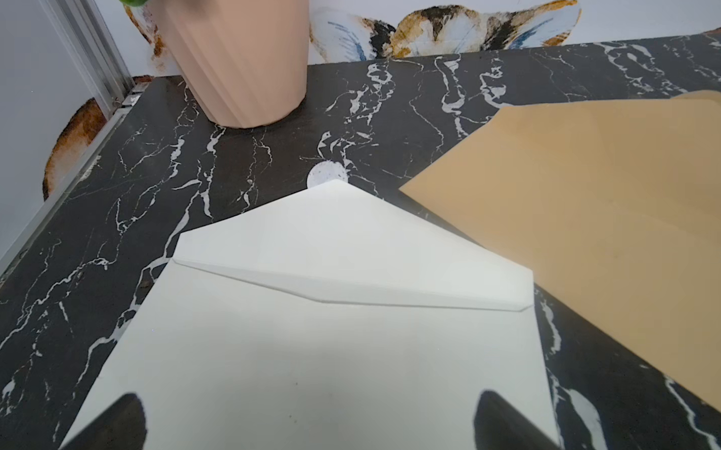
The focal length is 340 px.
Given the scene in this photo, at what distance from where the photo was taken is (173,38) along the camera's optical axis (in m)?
0.235

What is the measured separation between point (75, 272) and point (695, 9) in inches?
24.02

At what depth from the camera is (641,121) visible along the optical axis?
0.801 feet

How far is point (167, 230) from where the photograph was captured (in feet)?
0.749

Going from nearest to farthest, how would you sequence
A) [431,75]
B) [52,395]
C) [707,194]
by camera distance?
[52,395]
[707,194]
[431,75]

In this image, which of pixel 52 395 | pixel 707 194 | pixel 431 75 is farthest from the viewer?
pixel 431 75

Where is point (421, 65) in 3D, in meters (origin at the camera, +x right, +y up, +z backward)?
(0.061, 0.157, -0.366)

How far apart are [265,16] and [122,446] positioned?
0.248 m

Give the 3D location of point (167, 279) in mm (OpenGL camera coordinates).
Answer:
(-124, -33, -201)

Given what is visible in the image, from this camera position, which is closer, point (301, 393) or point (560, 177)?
point (301, 393)

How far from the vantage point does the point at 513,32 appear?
0.401 metres

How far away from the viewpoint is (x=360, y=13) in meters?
0.377

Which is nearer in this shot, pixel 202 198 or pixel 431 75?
pixel 202 198

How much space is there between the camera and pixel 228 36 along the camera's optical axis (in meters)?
0.230

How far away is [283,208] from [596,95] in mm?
287

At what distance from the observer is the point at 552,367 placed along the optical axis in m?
0.177

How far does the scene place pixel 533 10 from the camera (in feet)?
1.268

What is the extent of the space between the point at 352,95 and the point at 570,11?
250mm

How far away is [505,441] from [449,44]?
1.330 ft

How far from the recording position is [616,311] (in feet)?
0.638

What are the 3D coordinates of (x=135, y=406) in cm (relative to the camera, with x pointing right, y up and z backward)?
(-6.1, -4.6, -8.4)

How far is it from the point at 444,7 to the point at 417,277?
31.3 centimetres

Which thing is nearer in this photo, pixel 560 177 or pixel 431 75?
pixel 560 177
